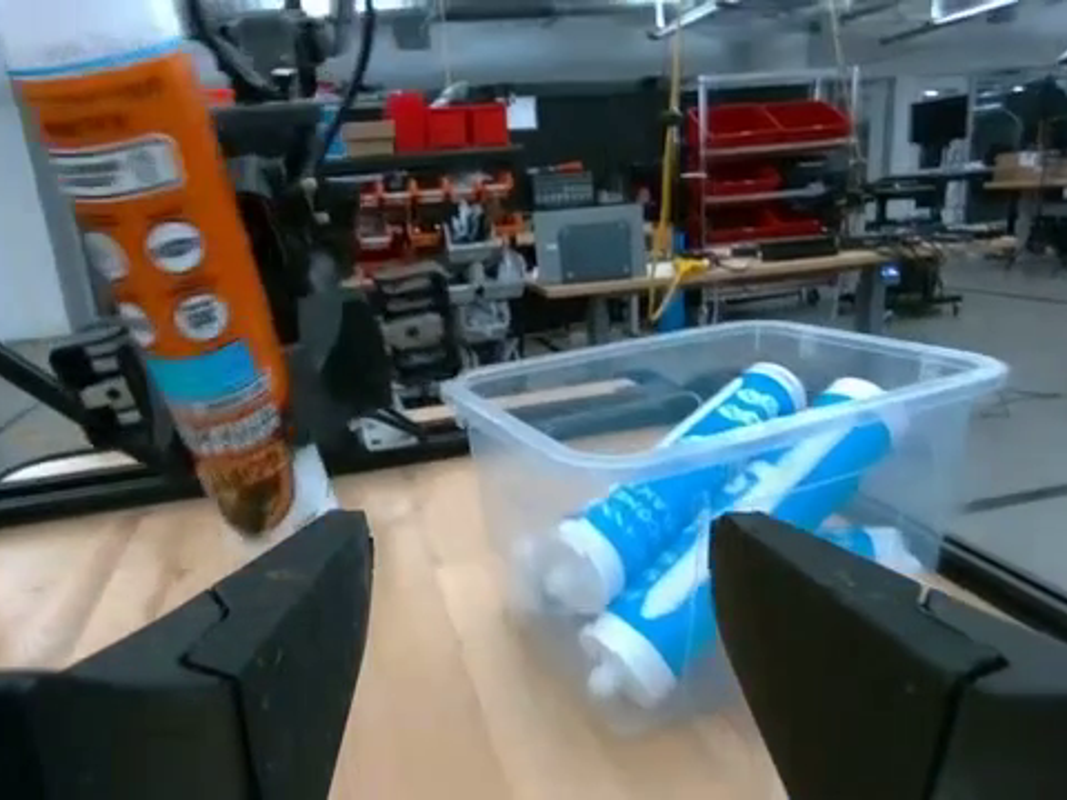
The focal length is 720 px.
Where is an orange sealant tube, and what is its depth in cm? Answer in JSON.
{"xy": [118, 103], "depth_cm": 20.8}
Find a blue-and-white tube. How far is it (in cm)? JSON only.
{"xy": [607, 543], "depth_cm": 35.8}
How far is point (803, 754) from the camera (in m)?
0.080
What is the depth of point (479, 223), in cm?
229.0
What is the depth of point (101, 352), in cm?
32.5
